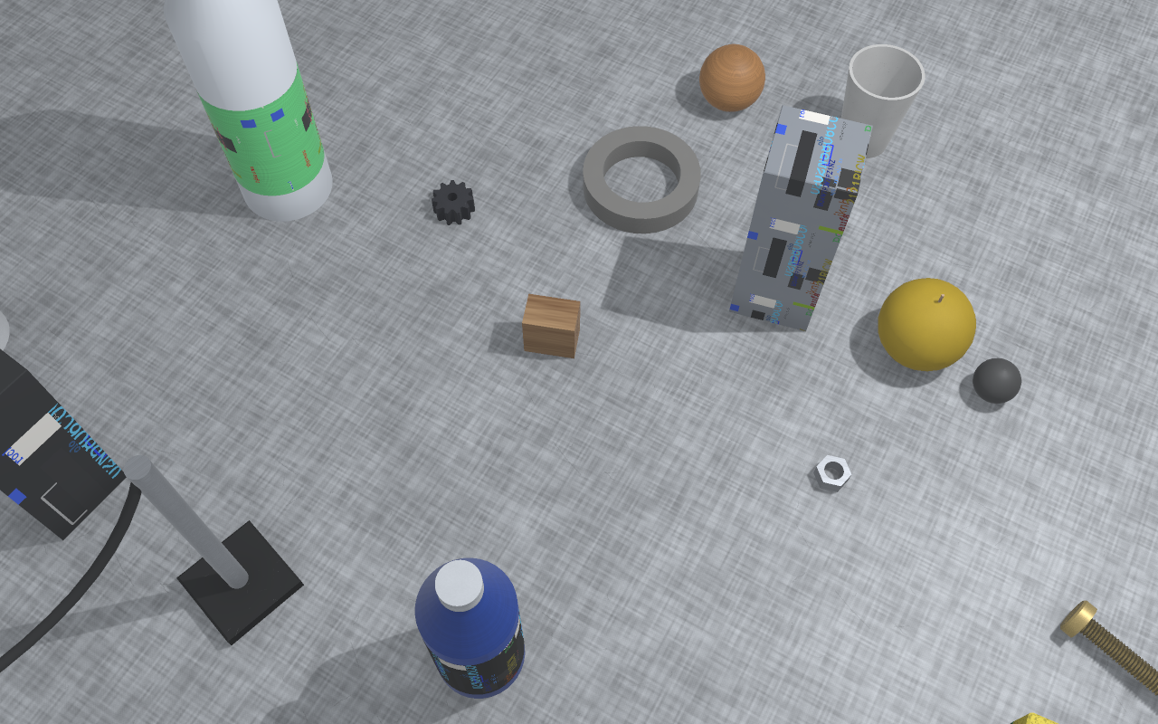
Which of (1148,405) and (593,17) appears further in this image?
(593,17)

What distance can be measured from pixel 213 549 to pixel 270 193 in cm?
37.1

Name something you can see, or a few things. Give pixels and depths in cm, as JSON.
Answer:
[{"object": "box", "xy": [800, 215], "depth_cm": 83.3}, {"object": "bolt", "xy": [1108, 643], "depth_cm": 81.3}]

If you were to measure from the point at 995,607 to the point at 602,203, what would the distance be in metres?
0.49

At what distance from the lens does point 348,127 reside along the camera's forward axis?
108.6cm

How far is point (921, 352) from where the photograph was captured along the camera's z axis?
900mm

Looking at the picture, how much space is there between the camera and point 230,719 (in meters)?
0.80

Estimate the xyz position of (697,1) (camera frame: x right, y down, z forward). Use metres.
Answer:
(0.132, -0.401, 1.177)

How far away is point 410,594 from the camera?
2.786 feet

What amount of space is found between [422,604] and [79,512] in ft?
1.14

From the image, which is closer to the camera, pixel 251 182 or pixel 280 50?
pixel 280 50

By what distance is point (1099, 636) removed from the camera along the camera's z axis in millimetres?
814

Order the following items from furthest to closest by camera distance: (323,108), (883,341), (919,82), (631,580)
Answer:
(323,108), (919,82), (883,341), (631,580)

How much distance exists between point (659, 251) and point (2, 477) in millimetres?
584

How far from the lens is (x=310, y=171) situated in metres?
0.99

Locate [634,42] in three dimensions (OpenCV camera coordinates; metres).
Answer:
(0.060, -0.347, 1.146)

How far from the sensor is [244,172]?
3.176 ft

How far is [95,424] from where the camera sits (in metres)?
0.92
